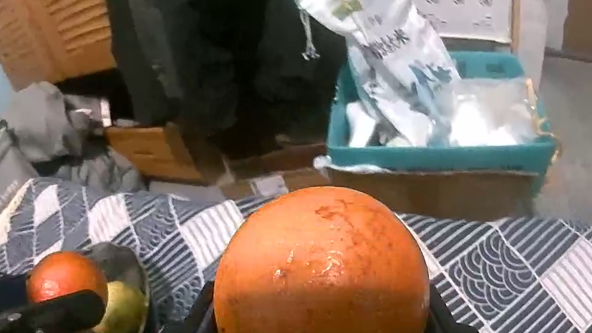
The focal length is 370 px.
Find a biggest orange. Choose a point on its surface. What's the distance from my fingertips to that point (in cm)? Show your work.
Where the fingertips would meet: at (321, 299), depth ≈ 12.9 cm
Biggest orange: at (322, 286), depth ≈ 8.2 cm
Forward = object depth - fingertip depth = 8.2 - 12.9 = -4.7 cm
Right of the fingertips ≈ 0.0 cm
Down from the fingertips ≈ -1.6 cm
Total distance = sqrt(forward^2 + right^2 + down^2) = sqrt((-4.7)^2 + 0.0^2 + (-1.6)^2) = 5.0 cm
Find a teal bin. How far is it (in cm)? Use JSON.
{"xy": [531, 157], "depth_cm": 47.6}
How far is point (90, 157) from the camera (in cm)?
94.6
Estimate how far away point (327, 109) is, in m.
0.713
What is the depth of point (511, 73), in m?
0.608
